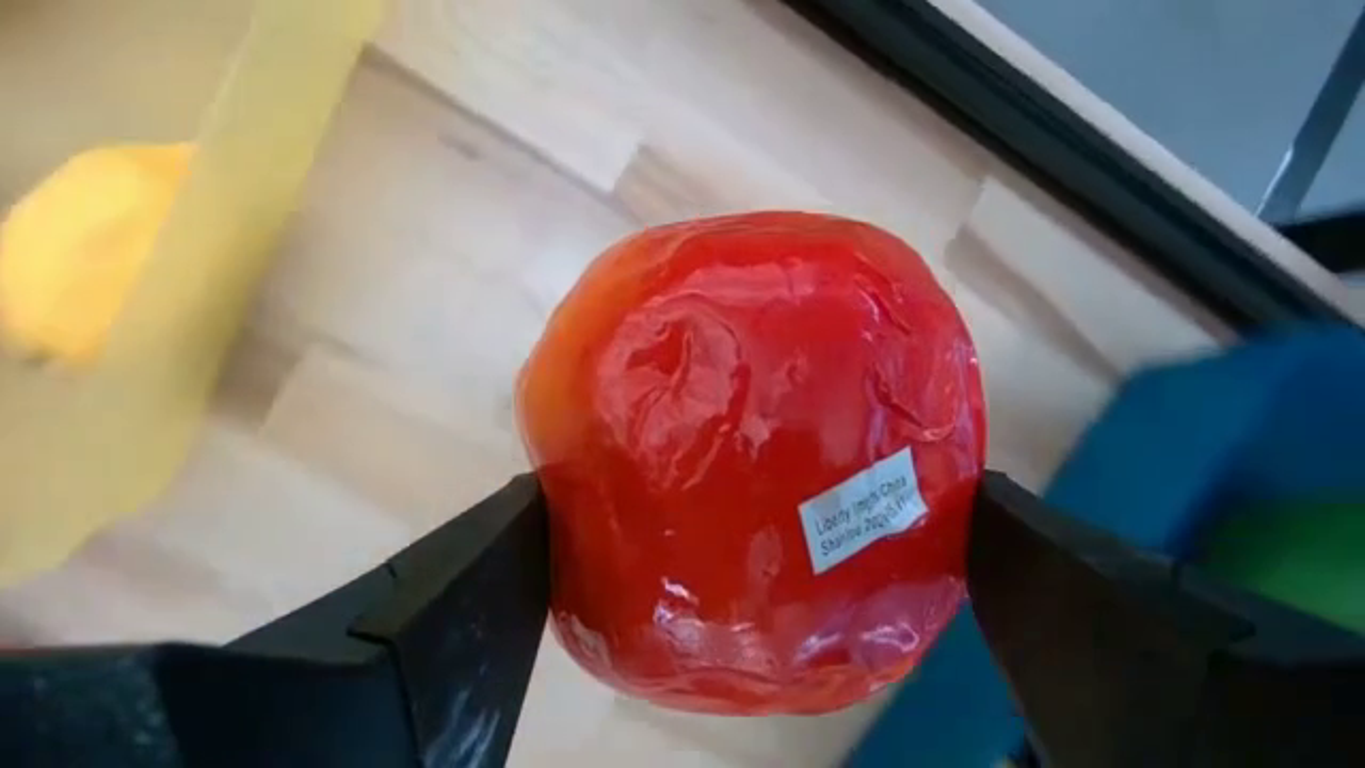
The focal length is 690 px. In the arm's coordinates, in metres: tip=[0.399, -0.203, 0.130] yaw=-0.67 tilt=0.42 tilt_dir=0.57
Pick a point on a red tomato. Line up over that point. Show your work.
Red tomato: at (751, 406)
Spot straight below the gripper: (758, 505)
Error right in the picture ≈ -0.006 m
Error up in the picture ≈ 0.016 m
Picture right, in the arm's axes = (cos(yaw), sin(yaw)) = (cos(-0.67), sin(-0.67)) = (0.784, -0.621)
Picture up, in the arm's axes = (-sin(yaw), cos(yaw)) = (0.621, 0.784)
Move = error right · picture right + error up · picture up = -0.006 · (0.784, -0.621) + 0.016 · (0.621, 0.784) = (0.005, 0.016) m
New position = tip + move = (0.399, -0.203) + (0.005, 0.016) = (0.404, -0.187) m
Distance to move = √(0.005² + 0.016²) = 0.017 m
Lined up to begin with (within 0.02 m)? 0.017 < 0.02, so yes
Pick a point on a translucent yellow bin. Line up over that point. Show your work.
Translucent yellow bin: at (77, 444)
Spot straight below the gripper: (758, 505)
Error right in the picture ≈ -0.148 m
Error up in the picture ≈ 0.006 m
Picture right, in the arm's axes = (cos(yaw), sin(yaw)) = (cos(-0.67), sin(-0.67)) = (0.784, -0.621)
Picture up, in the arm's axes = (-sin(yaw), cos(yaw)) = (0.621, 0.784)
Move = error right · picture right + error up · picture up = -0.148 · (0.784, -0.621) + 0.006 · (0.621, 0.784) = (-0.112, 0.097) m
New position = tip + move = (0.399, -0.203) + (-0.112, 0.097) = (0.287, -0.106) m
Distance to move = √((-0.112)² + 0.097²) = 0.148 m
Lined up to begin with (within 0.02 m)? 0.148 ≥ 0.02, so no
